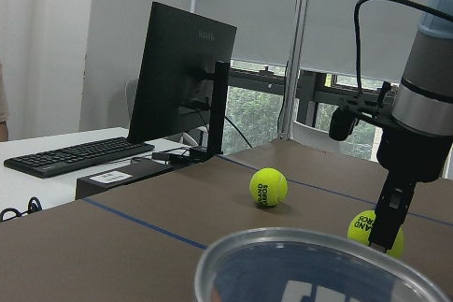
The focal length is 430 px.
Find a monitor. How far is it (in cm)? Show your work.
Position in the image: (189, 47)
Edge pixels: (175, 133), (196, 15)
Apparent size = sqrt((196 - 175)^2 + (133 - 15)^2) = 120 px
Actual size: about 30.9 cm
Depth = focal length * actual size / apparent size = 430 * 30.9 / 120 = 110.7 cm
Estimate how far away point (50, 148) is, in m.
1.285
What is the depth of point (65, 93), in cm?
221.6
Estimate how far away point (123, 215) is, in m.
0.653
